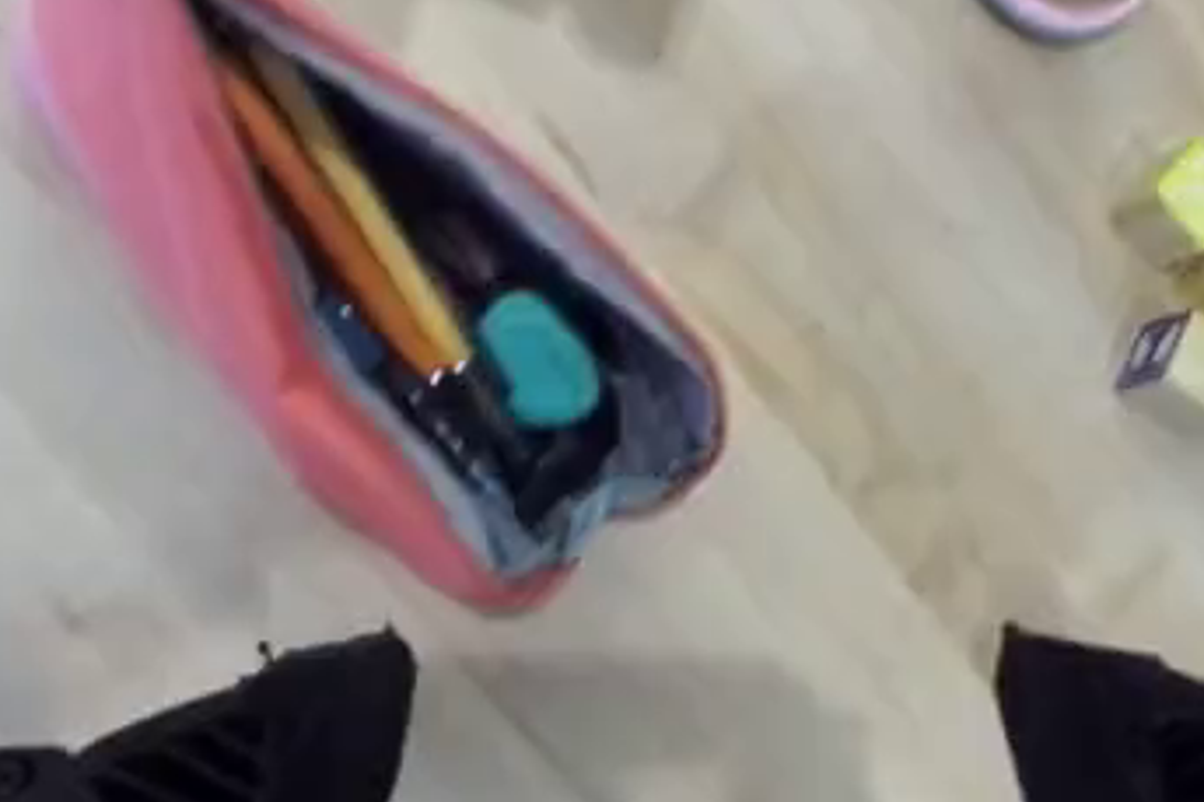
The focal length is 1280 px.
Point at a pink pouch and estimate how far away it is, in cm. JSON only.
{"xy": [117, 61], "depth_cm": 31.6}
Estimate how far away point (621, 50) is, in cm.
42.5
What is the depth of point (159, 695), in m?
0.381
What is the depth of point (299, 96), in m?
0.358
